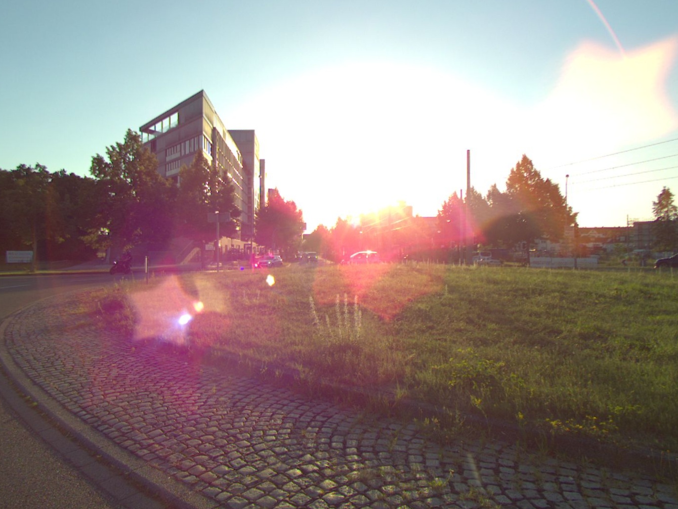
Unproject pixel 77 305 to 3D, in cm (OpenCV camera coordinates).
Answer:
(-671, 129, 1203)

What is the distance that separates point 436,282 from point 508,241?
70361mm

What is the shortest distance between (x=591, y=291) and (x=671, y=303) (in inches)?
90.9

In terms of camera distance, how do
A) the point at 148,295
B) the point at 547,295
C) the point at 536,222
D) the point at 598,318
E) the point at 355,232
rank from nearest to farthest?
the point at 598,318
the point at 547,295
the point at 148,295
the point at 536,222
the point at 355,232

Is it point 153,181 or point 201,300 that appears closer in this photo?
point 201,300

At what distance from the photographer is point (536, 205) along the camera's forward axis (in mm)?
68916

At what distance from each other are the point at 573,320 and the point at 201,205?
160 ft

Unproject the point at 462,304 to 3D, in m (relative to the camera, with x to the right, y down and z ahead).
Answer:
(2.41, 0.96, 10.17)

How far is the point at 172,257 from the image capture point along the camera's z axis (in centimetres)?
7319

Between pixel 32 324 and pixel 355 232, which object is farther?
pixel 355 232

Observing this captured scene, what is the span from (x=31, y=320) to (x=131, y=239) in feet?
129

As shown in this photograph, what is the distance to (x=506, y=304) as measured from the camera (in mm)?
10352

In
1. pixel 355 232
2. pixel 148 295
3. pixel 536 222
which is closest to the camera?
pixel 148 295

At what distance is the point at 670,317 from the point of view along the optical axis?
838cm

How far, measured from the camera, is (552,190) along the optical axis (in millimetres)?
70813

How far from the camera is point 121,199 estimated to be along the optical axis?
43.3m

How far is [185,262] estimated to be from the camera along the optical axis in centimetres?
7280

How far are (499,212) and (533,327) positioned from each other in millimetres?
67924

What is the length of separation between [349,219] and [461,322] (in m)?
72.6

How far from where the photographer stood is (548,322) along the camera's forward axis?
7.72 meters

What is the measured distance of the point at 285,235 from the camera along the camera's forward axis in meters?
78.8

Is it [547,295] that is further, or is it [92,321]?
[547,295]

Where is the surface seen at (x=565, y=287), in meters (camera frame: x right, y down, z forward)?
(5.66, 0.79, 13.28)
